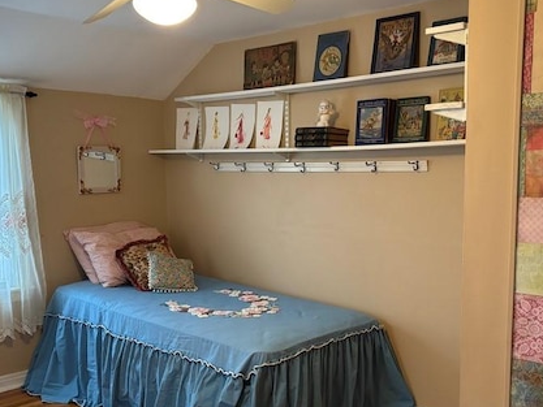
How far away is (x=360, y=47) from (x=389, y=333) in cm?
167

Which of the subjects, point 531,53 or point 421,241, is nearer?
point 531,53

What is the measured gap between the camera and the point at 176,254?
4.83 meters

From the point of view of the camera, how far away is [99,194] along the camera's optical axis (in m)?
4.41

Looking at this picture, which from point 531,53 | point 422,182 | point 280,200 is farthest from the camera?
point 280,200

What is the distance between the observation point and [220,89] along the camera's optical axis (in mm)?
4383

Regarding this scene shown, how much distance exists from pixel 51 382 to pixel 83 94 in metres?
1.98

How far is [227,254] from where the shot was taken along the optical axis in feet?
14.5

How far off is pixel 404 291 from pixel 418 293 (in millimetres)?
88

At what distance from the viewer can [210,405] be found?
2856 mm

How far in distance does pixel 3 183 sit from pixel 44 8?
113cm

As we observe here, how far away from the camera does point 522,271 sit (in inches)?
79.8

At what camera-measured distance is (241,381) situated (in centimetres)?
274

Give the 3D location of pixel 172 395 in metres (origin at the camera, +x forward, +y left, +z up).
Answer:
(3.07, 0.51, -0.99)

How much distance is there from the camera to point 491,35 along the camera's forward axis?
2.07m

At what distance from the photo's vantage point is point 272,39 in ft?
13.2

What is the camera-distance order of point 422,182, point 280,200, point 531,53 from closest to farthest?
point 531,53
point 422,182
point 280,200

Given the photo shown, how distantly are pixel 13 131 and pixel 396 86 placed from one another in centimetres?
238

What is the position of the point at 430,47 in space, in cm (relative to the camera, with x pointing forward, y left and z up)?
(326, -84, 82)

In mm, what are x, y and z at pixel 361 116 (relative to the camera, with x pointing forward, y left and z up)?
(3492, -512, 494)

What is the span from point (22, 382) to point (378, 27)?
3193mm

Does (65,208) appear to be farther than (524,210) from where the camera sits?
Yes
